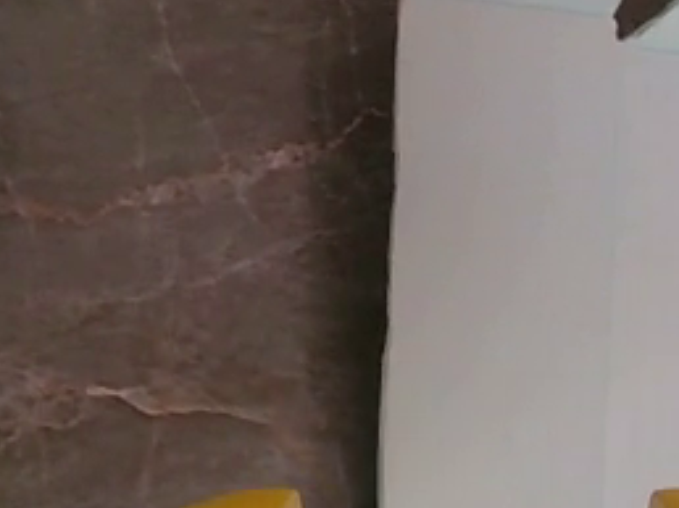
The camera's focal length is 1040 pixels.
How much is the distance from the point at <156, 298> to the point at <490, 404> in centimeters? Return JSON.
Answer:
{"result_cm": 4.7}
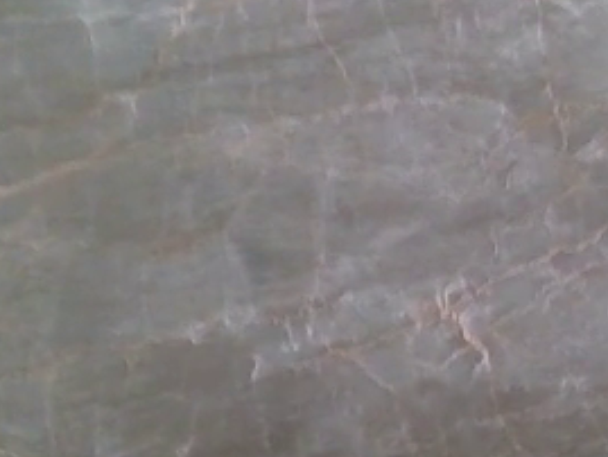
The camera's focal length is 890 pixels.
How much is the distance from the point at <559, 295> to the point at <233, 249> in centimeters? Return JSON.
Answer:
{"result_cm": 7.7}
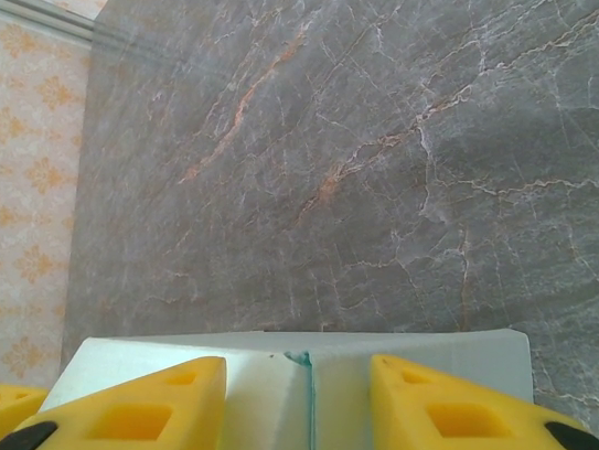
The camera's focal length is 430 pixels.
How much is the distance from the point at <446, 97> to the point at <3, 328> in centimeters? Return JSON.
Answer:
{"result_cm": 71.4}
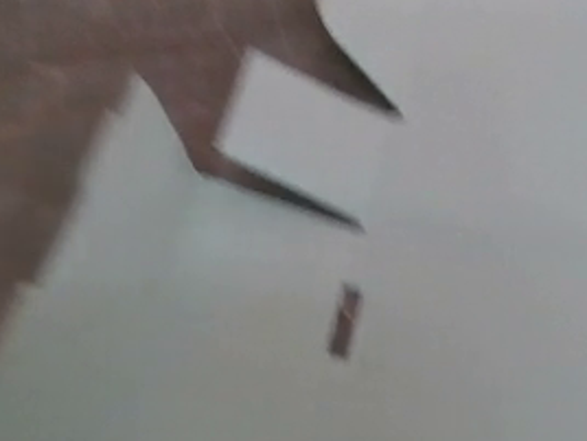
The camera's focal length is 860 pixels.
How much is the distance from the point at <522, 191> to the point at <430, 73> in centimeters? Return JSON.
Answer:
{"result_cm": 4.9}
